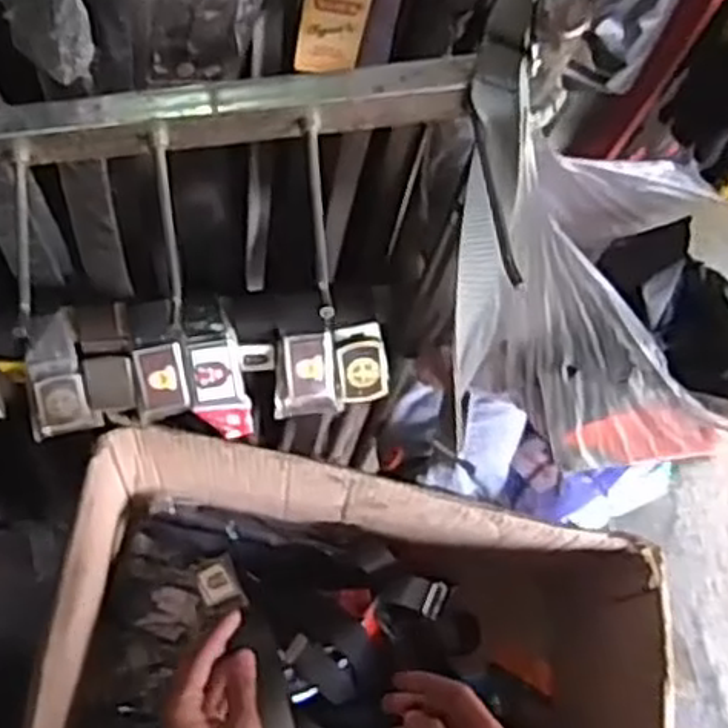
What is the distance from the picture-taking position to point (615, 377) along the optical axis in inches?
23.39

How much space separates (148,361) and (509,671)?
0.586 meters

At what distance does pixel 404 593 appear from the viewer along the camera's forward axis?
0.946m

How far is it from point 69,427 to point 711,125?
1.646 feet

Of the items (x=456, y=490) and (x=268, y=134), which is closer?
(x=268, y=134)

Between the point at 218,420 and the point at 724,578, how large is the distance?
118.1cm

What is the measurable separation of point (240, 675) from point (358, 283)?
0.999 feet

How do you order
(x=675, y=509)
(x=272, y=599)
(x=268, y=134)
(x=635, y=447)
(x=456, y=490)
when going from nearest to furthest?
(x=268, y=134) < (x=635, y=447) < (x=456, y=490) < (x=272, y=599) < (x=675, y=509)

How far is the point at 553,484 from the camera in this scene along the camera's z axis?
145.3cm

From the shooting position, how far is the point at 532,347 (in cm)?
61.7

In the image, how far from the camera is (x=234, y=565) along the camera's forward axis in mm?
979

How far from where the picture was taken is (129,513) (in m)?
1.007

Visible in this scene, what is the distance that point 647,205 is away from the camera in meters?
0.600

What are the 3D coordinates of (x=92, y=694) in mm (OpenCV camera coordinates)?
(-292, 355, 948)

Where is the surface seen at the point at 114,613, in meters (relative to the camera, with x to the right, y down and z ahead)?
(-0.274, 0.273, 0.973)

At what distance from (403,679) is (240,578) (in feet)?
1.191

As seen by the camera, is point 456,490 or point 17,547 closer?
point 456,490

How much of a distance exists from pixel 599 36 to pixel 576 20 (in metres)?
0.186

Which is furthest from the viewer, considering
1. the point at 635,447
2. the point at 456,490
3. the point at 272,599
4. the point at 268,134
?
the point at 272,599

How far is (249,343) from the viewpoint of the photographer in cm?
71.0

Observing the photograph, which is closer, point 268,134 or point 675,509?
point 268,134

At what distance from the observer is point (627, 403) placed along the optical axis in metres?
0.617

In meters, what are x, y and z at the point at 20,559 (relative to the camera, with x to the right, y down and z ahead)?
(-0.563, 0.322, 1.439)
